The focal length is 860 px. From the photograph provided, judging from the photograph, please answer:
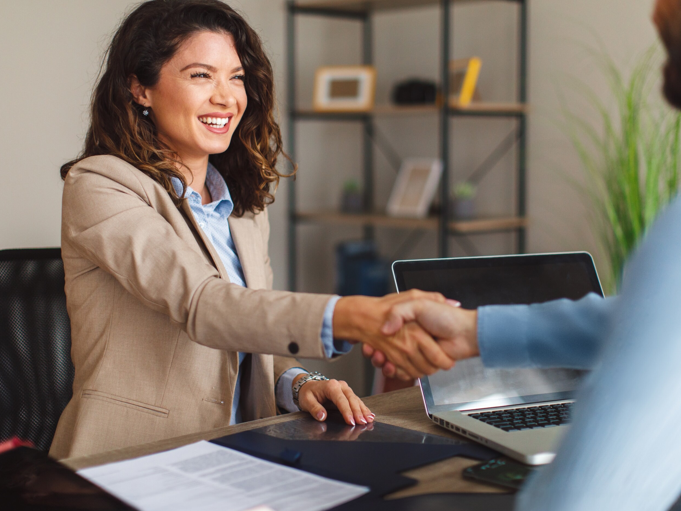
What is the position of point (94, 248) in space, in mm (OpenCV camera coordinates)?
(-412, -11, 1429)

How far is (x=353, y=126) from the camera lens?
4106 mm

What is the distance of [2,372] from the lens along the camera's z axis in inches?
67.6

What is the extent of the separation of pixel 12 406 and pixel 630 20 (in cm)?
243

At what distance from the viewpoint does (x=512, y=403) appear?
142 centimetres

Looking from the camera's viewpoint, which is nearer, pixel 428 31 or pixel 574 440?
pixel 574 440

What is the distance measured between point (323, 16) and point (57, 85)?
1357 millimetres

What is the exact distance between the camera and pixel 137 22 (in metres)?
1.68

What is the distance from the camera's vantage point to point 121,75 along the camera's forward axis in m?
1.70

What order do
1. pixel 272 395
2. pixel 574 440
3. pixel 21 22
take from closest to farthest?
pixel 574 440, pixel 272 395, pixel 21 22

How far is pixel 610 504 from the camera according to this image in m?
0.70

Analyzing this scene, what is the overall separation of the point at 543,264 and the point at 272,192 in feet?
7.15

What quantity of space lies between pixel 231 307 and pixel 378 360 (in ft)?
0.82

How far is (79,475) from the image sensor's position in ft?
3.22

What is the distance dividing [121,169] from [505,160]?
227 cm

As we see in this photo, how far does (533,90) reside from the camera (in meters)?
3.40

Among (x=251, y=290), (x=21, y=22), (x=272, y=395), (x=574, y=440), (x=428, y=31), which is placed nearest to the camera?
(x=574, y=440)

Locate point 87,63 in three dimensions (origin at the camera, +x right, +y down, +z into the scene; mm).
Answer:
(-986, -749, 3308)

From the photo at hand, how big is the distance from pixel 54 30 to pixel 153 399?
7.17 feet

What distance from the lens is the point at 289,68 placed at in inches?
150

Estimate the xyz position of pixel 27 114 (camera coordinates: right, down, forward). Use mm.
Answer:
(-1169, -525, 3174)

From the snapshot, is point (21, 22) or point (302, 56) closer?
point (21, 22)
